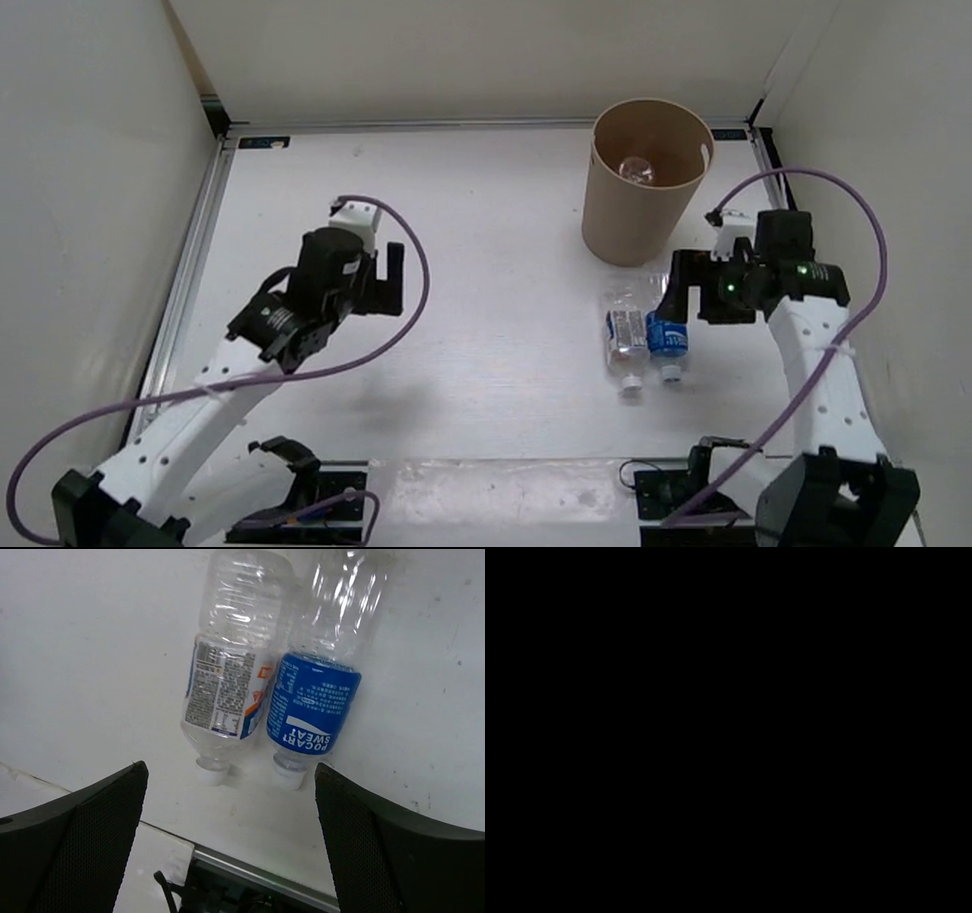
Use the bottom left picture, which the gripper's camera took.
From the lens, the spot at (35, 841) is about 0.069 meters away.
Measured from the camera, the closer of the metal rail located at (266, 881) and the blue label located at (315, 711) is the blue label.
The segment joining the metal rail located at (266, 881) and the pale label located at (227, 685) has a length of 0.231 meters.
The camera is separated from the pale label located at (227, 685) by 0.235 meters.
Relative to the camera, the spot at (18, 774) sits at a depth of 0.410 meters.
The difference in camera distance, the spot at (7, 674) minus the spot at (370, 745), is 0.106 meters.
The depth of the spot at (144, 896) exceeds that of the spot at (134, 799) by 0.258 meters.
